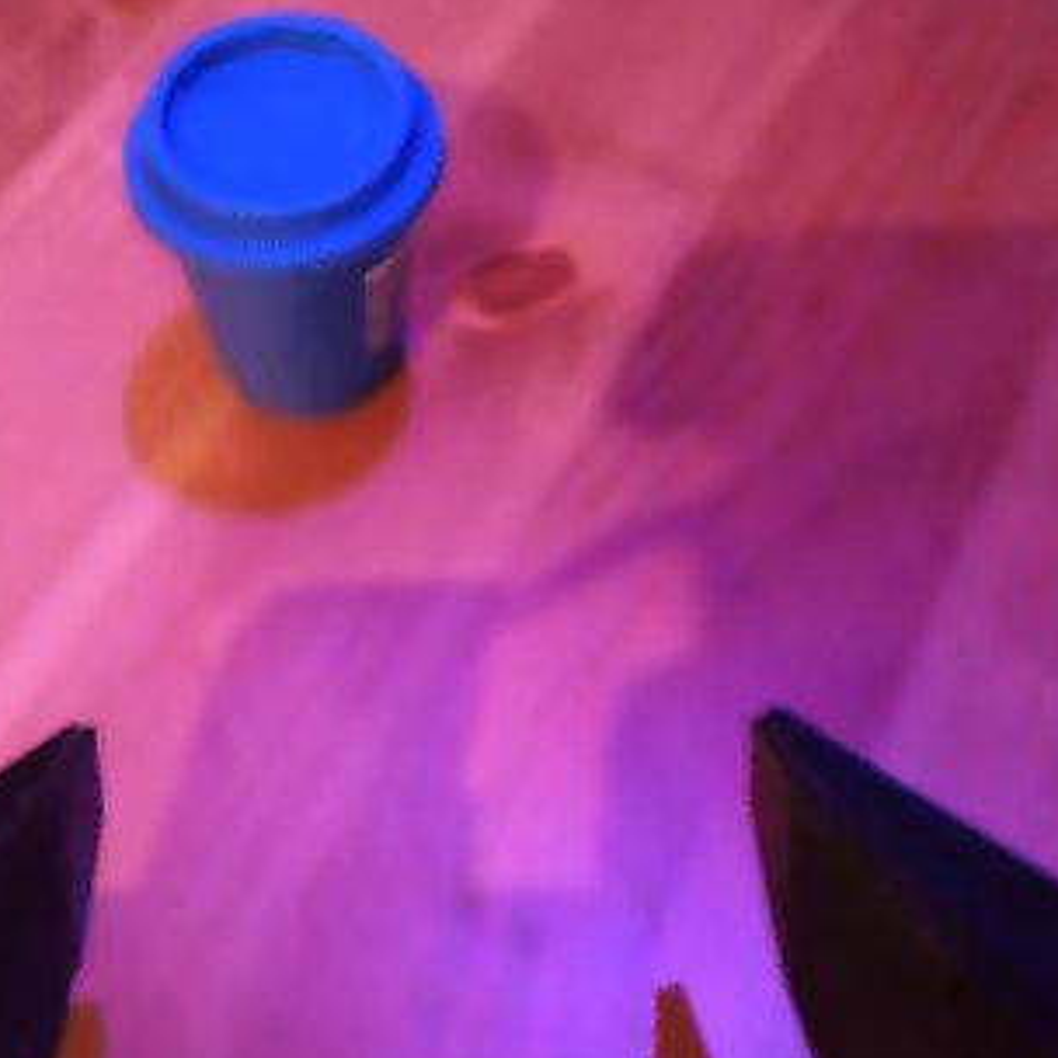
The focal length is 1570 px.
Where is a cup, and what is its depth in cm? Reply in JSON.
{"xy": [287, 144], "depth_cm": 17.3}
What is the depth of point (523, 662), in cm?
17.9
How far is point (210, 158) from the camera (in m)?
0.172
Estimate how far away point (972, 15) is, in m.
0.237
